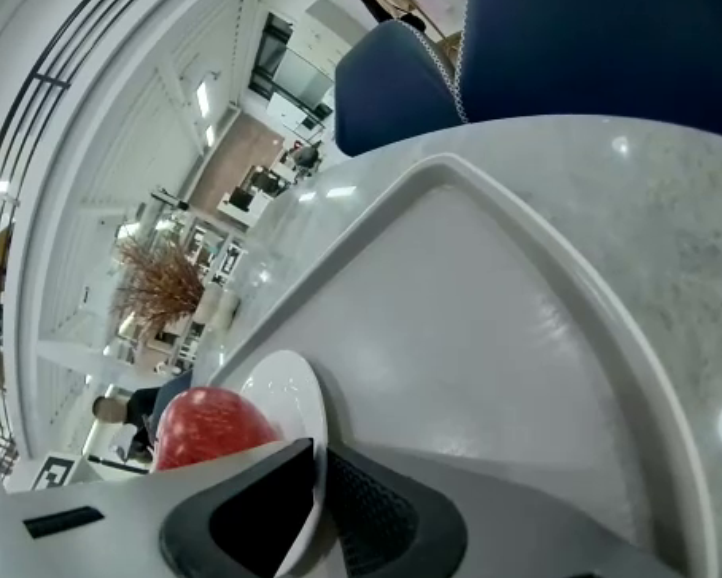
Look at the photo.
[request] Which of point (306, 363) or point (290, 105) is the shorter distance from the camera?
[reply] Point (306, 363).
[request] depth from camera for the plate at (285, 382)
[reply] 14.7 cm.
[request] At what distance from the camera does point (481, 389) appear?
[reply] 8.0 cm.
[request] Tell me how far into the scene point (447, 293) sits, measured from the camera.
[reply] 10.9 cm.
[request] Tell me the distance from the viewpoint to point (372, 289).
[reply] 14.7 cm.
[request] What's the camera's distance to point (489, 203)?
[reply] 10.2 cm.
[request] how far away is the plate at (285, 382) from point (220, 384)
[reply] 20.8 cm.
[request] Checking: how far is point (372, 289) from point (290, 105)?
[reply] 569.2 cm.
